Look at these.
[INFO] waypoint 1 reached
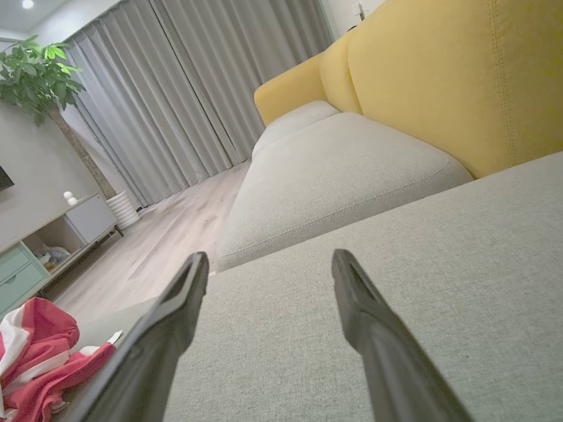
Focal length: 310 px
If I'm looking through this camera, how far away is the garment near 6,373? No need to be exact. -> 0.3 m
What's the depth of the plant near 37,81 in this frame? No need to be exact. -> 2.8 m
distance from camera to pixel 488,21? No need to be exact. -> 0.5 m
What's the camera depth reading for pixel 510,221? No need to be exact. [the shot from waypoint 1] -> 0.3 m
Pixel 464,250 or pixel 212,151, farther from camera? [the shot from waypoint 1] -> pixel 212,151
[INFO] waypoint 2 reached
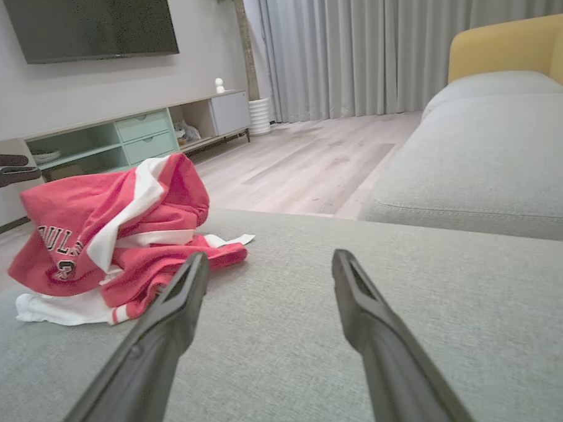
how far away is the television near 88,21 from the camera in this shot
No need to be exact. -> 2.0 m
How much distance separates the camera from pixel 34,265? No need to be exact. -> 0.3 m
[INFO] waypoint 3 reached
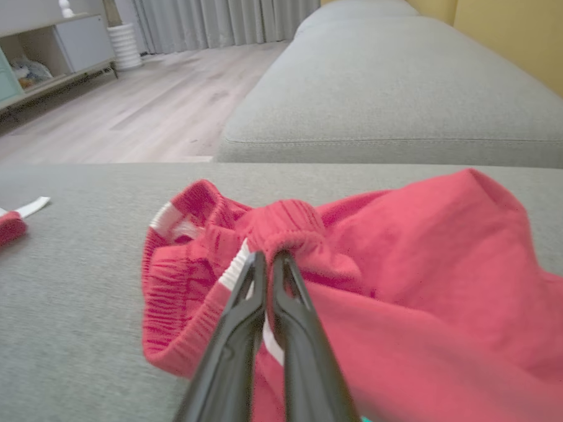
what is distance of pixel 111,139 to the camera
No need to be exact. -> 1.5 m
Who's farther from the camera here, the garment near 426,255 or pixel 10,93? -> pixel 10,93
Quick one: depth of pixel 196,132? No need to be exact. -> 1.5 m
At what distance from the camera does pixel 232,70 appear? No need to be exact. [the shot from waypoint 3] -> 2.4 m
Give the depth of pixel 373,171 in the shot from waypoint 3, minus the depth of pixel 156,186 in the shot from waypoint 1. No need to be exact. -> -3.7 m
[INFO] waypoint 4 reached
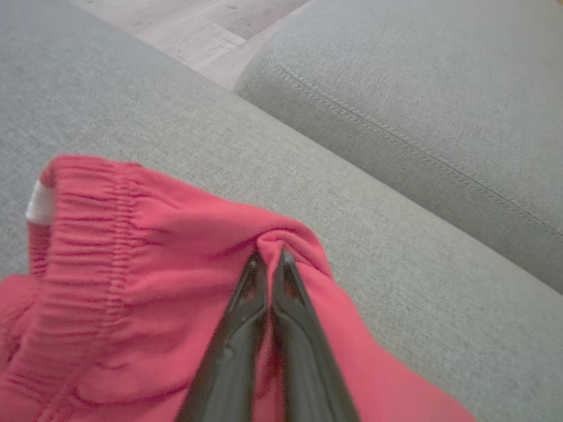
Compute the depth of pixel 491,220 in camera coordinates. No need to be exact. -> 0.3 m
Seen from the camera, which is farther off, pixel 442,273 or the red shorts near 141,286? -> pixel 442,273
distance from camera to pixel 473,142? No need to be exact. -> 0.3 m
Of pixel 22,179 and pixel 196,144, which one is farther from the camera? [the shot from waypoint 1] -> pixel 196,144
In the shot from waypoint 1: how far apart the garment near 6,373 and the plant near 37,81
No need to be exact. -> 3.4 m
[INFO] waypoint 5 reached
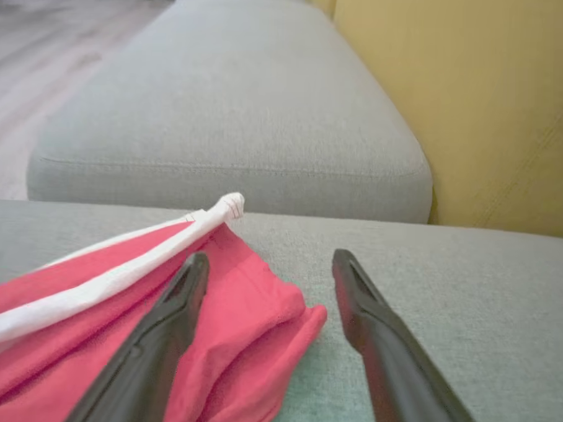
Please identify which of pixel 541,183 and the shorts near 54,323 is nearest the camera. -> the shorts near 54,323
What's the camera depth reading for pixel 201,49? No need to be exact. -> 0.6 m
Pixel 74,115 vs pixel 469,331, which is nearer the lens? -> pixel 469,331
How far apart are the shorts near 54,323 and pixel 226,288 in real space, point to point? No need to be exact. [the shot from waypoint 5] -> 0.1 m
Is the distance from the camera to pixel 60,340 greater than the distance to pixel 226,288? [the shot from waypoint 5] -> no
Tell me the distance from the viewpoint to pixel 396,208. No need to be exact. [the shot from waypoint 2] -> 0.5 m
